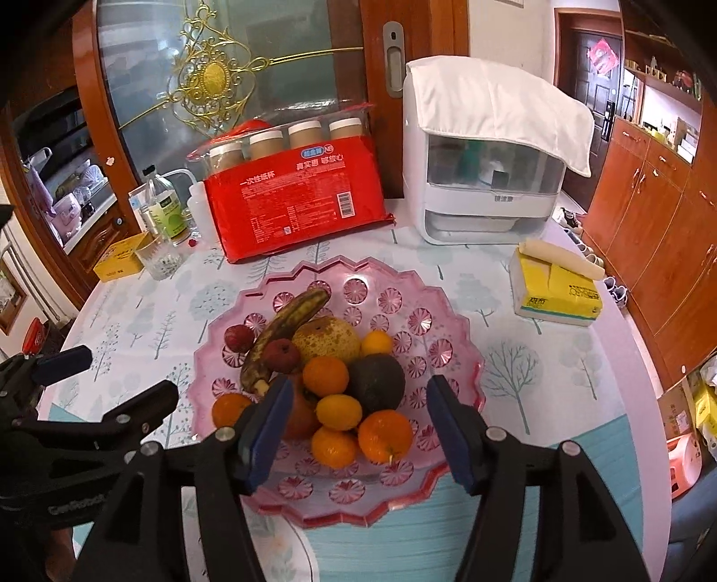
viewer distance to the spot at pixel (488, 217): 14.8 inches.
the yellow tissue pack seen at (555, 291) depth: 11.2 inches.
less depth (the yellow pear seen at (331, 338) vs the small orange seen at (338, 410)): The small orange.
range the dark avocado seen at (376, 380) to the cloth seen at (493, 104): 13.6 inches.
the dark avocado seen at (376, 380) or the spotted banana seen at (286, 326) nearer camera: The dark avocado.
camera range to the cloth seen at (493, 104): 9.3 inches.
